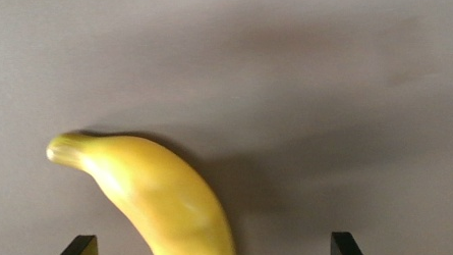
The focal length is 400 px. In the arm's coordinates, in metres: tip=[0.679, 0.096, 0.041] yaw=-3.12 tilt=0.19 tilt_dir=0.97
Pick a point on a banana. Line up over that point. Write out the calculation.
Banana: pixel (168, 232)
Where the gripper would land: (234, 181)
Gap right in the picture ≈ -0.029 m
Gap up in the picture ≈ -0.013 m
Picture right, in the arm's axes = (cos(yaw), sin(yaw)) = (cos(-3.12), sin(-3.12)) = (-1.000, -0.022)
Picture up, in the arm's axes = (-sin(yaw), cos(yaw)) = (0.022, -1.000)
Move = gap right * picture right + gap up * picture up = -0.029 * (-1.000, -0.022) + (-0.013) * (0.022, -1.000) = (0.029, 0.014) m
New position = tip + move = (0.679, 0.096) + (0.029, 0.014) = (0.708, 0.110) m
Distance to move = sqrt(0.029^2 + 0.014^2) = 0.032 m
Lined up before the move (within 0.02 m)? 0.032 >= 0.02, so no
